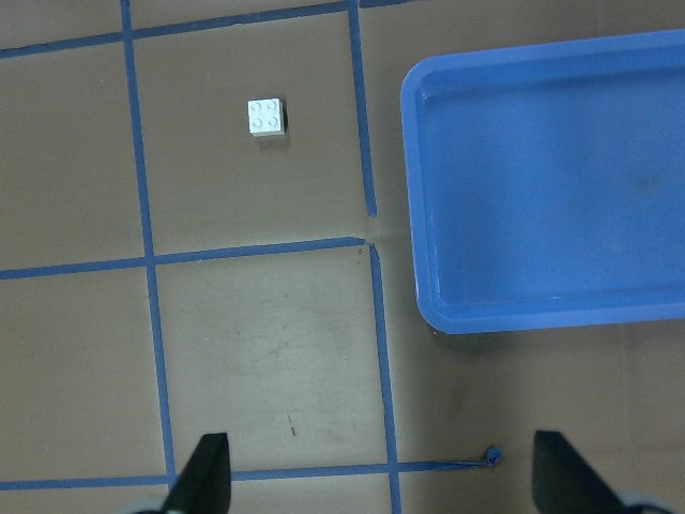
lateral correction for the blue tray at x=546, y=149: right
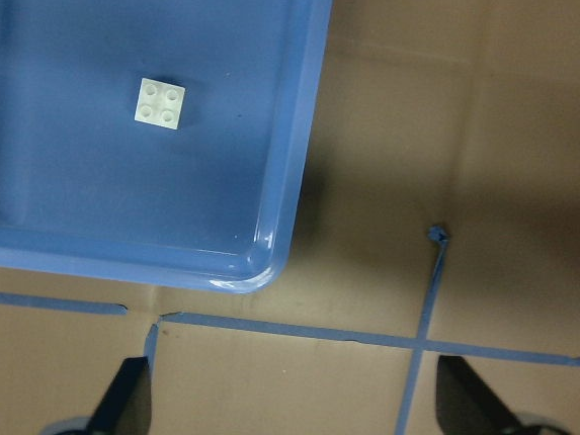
lateral correction for the blue tray at x=52, y=182: left
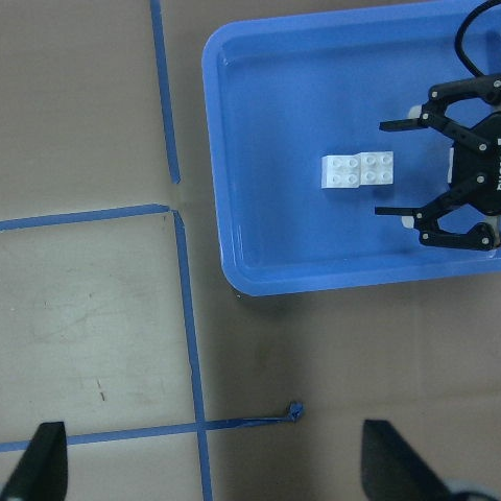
lateral correction for the blue tray at x=300, y=88: right
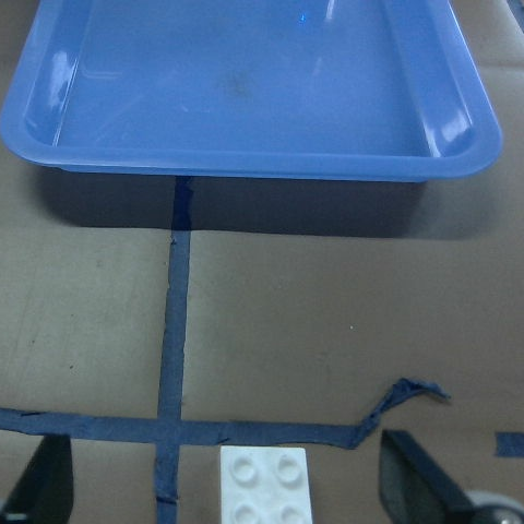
lateral correction for the blue tray at x=340, y=90: right
